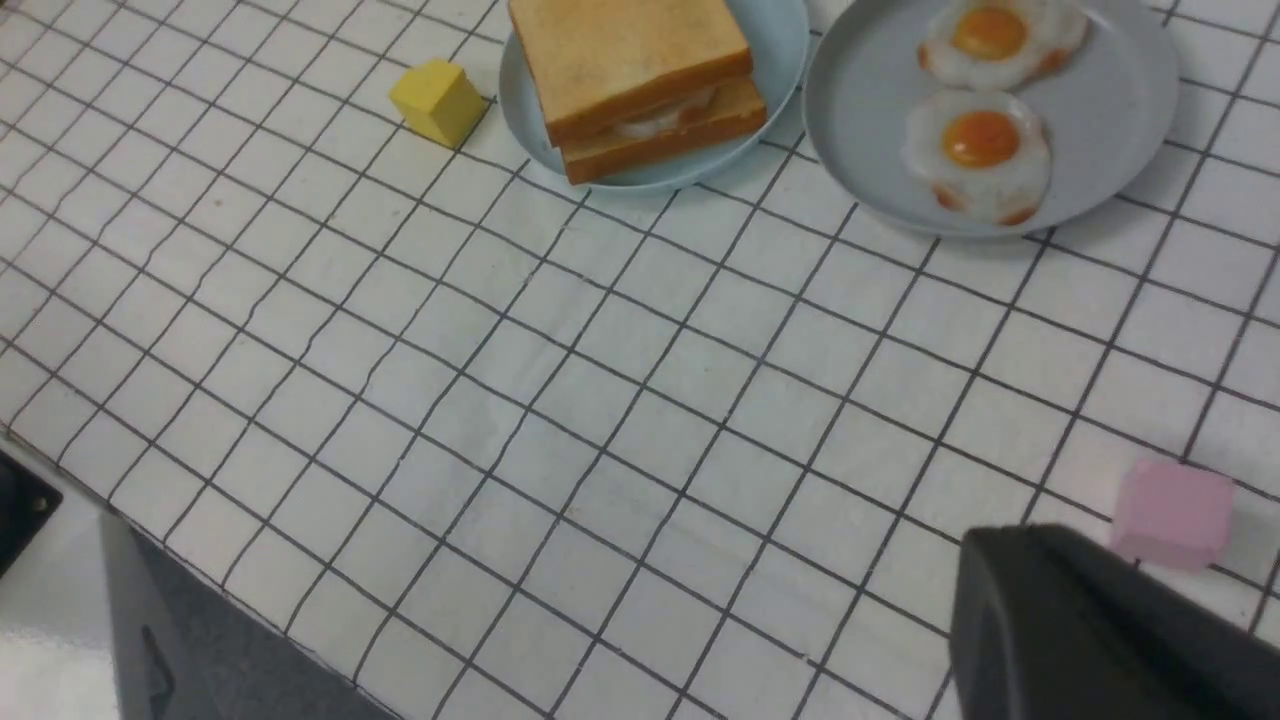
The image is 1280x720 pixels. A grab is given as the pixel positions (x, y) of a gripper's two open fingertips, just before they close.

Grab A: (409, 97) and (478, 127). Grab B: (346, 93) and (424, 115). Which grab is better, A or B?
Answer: A

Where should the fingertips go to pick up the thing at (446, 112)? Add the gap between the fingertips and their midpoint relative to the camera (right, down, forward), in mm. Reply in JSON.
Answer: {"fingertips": [[413, 167], [471, 62]], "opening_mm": 83, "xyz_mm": [-136, -165, 570]}

